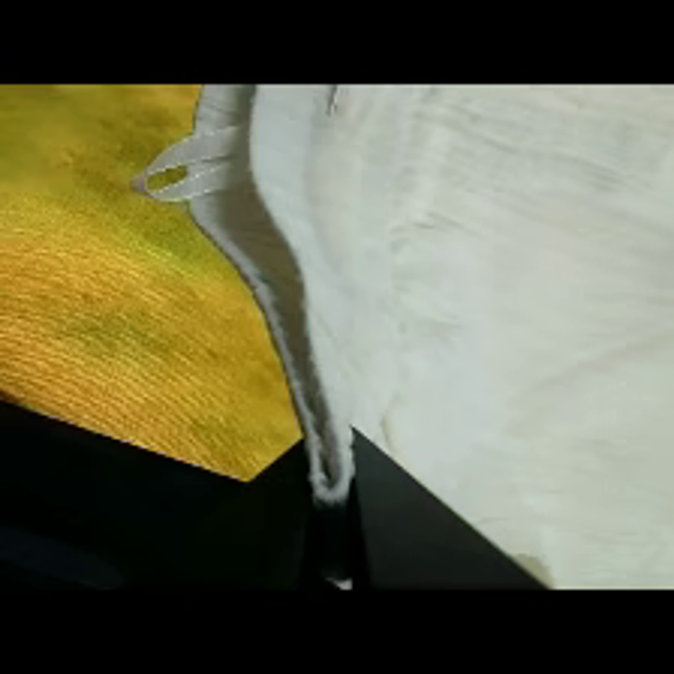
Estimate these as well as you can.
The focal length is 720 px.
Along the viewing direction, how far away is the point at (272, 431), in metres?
approx. 0.247 metres
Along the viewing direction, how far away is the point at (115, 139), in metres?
approx. 0.229 metres
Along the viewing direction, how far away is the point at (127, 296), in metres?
approx. 0.237 metres
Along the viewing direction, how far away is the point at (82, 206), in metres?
approx. 0.231 metres
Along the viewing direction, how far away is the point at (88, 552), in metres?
approx. 0.248 metres
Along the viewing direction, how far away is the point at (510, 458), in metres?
approx. 0.256 metres
